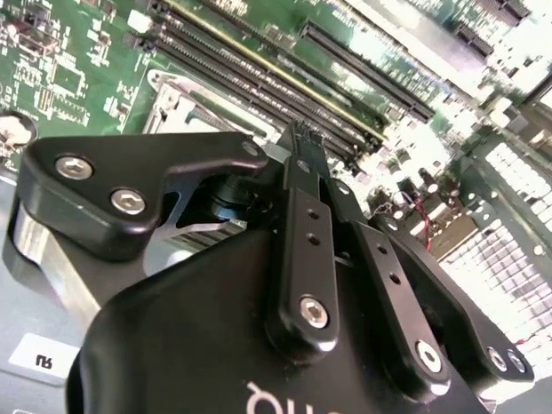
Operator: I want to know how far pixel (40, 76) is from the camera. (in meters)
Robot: Approximately 0.209 m.
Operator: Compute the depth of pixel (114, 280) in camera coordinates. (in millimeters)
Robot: Roughly 71 mm.
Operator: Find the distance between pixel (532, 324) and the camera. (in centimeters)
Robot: About 16.9 cm from the camera.
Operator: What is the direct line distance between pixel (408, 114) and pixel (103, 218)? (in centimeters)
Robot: Approximately 19.6 cm.
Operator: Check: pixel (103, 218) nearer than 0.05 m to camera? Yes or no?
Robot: no
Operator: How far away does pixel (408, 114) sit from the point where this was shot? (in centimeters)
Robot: Estimated at 21.6 cm.
